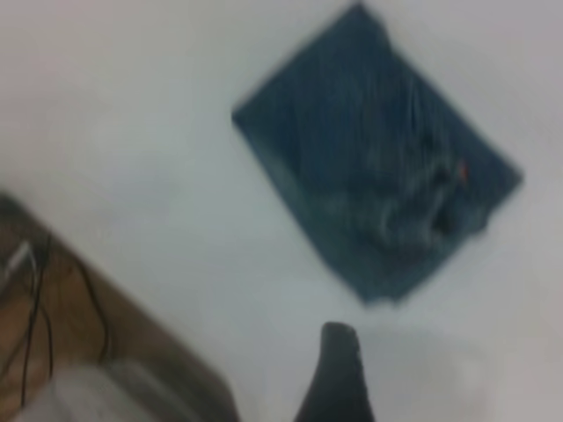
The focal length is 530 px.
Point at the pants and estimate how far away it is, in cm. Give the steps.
Pixel: (378, 168)
Edges: (282, 66), (453, 250)
Size in pixels = √((453 - 282)² + (250 - 66)²) = 251 px
Actual size ≈ 25.6 cm
Distance = focal length · actual size / size in pixels = 530 · 25.6 / 251 = 54.1 cm
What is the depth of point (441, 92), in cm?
54.2
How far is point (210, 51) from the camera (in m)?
0.579
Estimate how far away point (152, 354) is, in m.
0.535
